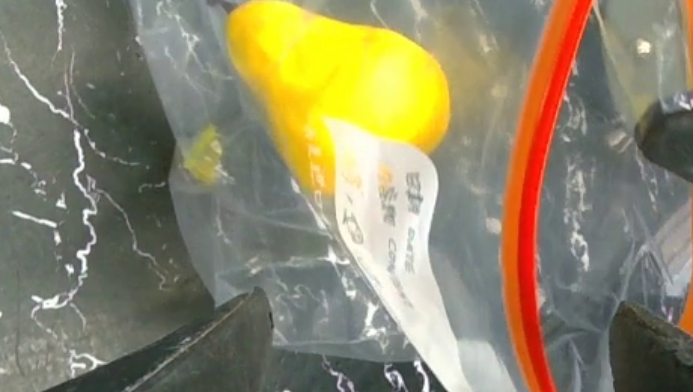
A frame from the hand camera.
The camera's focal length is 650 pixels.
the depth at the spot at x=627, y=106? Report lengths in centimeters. 18.1 cm
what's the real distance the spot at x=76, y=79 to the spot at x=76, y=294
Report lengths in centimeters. 9.5 cm
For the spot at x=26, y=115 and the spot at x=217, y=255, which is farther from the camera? The spot at x=217, y=255
